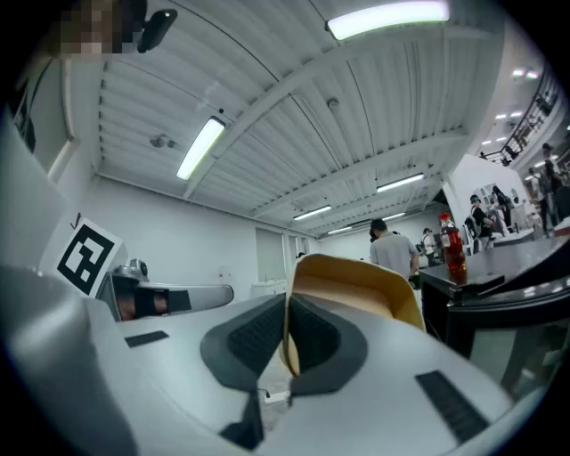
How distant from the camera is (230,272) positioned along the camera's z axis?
10.015 feet

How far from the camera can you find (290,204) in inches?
147.96

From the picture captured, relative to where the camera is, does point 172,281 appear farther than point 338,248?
No

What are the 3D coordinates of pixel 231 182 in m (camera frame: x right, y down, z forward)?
(-1.147, -0.931, 2.518)

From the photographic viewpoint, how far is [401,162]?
2251 millimetres

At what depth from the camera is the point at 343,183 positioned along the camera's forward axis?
2.979m

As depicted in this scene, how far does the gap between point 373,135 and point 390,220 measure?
4.385 metres

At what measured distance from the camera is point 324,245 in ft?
18.503

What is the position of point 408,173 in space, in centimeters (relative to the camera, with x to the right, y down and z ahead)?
(303.0, -138.9, 258.2)

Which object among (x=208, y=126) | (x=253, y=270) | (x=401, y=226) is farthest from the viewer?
(x=401, y=226)

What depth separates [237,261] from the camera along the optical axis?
10.867 feet

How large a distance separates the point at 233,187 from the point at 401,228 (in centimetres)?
610.6

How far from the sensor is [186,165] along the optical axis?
145.2cm

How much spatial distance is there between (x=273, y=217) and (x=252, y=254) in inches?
58.16

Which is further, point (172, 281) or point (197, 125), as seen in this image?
point (172, 281)

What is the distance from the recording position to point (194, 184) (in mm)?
2074

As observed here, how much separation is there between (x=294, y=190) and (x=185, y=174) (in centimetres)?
221.1

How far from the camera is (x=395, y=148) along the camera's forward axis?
1867 millimetres

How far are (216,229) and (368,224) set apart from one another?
5195mm

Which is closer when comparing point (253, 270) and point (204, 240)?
point (204, 240)

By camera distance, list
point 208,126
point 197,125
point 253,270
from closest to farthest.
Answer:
1. point 208,126
2. point 197,125
3. point 253,270

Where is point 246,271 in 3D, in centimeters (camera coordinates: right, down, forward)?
(-112.4, 115.7, 344.7)

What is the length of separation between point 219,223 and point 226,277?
133.1cm
